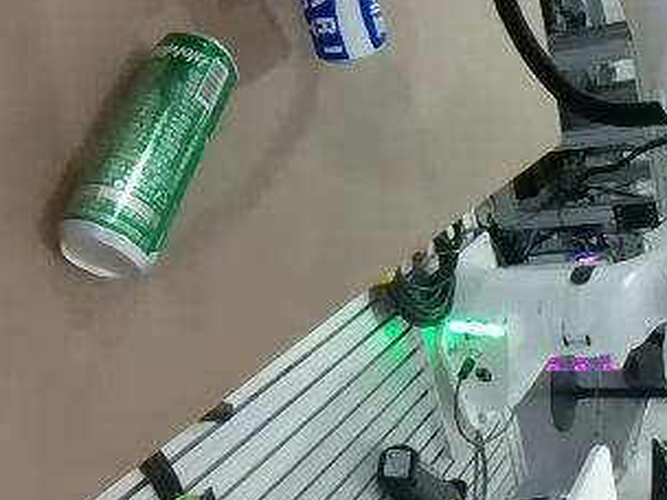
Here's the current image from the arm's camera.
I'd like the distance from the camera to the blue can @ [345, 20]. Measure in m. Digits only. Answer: 0.530
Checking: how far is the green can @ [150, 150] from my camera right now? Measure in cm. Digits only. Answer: 39.4
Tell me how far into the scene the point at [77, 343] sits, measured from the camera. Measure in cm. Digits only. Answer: 40.6
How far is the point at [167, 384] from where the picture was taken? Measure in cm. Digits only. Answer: 45.6
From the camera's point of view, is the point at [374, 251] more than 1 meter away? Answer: nope
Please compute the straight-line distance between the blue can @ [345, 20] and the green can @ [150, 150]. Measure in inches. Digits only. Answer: 7.9
